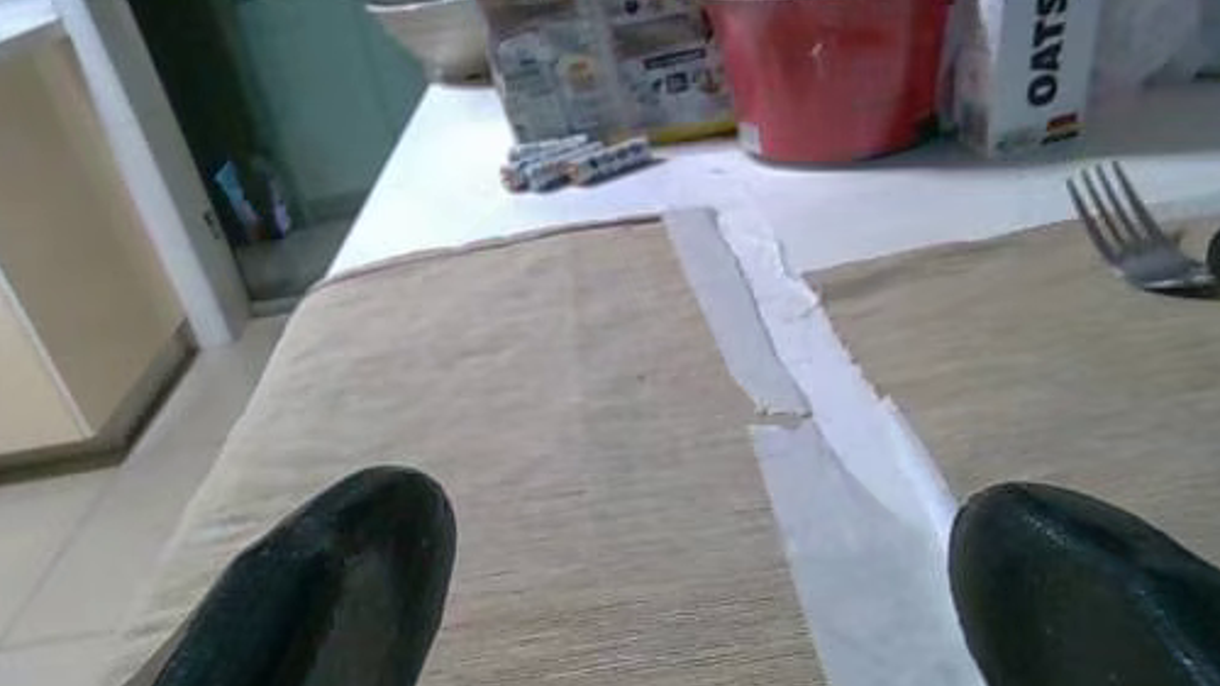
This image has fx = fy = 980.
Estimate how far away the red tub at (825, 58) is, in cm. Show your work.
Actual size ≈ 9.9 cm
Edges: (729, 76), (943, 37)
Size in the image = √((943 - 729)² + (76 - 37)²) = 218 px
Distance = focal length × actual size / size in the image = 980 × 9.9 / 218 = 44.5 cm
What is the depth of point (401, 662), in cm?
9.3
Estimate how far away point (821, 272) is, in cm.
37.3
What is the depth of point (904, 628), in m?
0.21
